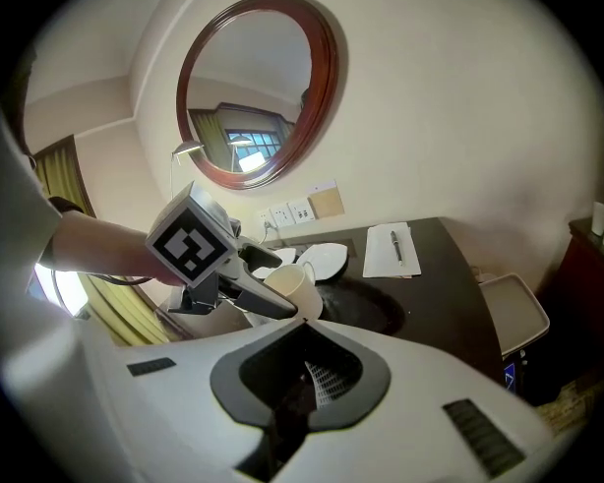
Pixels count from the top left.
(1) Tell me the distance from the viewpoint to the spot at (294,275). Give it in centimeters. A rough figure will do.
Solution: 25 cm.
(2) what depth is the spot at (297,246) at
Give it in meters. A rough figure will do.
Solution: 0.54 m.
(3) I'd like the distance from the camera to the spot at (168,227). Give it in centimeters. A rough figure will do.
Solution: 10 cm.
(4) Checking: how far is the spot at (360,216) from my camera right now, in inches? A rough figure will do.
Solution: 18 in.
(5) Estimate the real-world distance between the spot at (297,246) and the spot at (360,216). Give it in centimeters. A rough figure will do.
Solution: 24 cm.
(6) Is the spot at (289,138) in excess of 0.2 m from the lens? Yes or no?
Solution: Yes.
